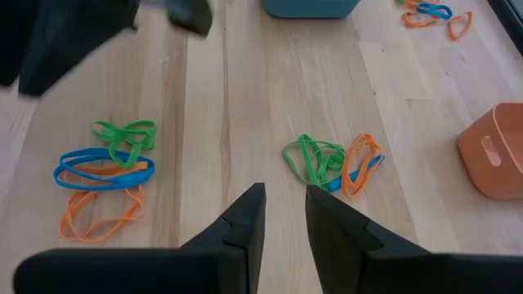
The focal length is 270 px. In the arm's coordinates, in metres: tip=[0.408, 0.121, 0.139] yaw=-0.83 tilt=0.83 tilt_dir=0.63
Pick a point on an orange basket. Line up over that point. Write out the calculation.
Orange basket: pixel (491, 140)
Where the gripper would land: (255, 240)
Offset right in the picture: about 0.248 m
Offset up in the picture: about 0.100 m
Picture right, in the arm's axes = (cos(yaw), sin(yaw)) = (cos(-0.83), sin(-0.83)) = (0.675, -0.738)
Picture up, in the arm's axes = (-sin(yaw), cos(yaw)) = (0.738, 0.675)
Move = offset right * picture right + offset up * picture up = 0.248 * (0.675, -0.738) + 0.100 * (0.738, 0.675) = (0.241, -0.116) m
Goal = tip + move = (0.408, 0.121) + (0.241, -0.116) = (0.649, 0.005) m
Length of the move = sqrt(0.241^2 + (-0.116)^2) = 0.267 m
Lined up to begin with (within 0.02 m)? 0.267 >= 0.02, so no
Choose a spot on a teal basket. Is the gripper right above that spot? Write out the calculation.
Teal basket: pixel (282, 12)
Where the gripper would land: (255, 240)
Offset right in the picture: about 0.030 m
Offset up in the picture: about 0.288 m
Picture right, in the arm's axes = (cos(yaw), sin(yaw)) = (cos(-0.83), sin(-0.83)) = (0.675, -0.738)
Picture up, in the arm's axes = (-sin(yaw), cos(yaw)) = (0.738, 0.675)
Move = offset right * picture right + offset up * picture up = 0.030 * (0.675, -0.738) + 0.288 * (0.738, 0.675) = (0.233, 0.172) m
Goal = tip + move = (0.408, 0.121) + (0.233, 0.172) = (0.641, 0.293) m
Length of the move = sqrt(0.233^2 + 0.172^2) = 0.290 m
Lined up (within 0.02 m)? 0.290 >= 0.02, so no
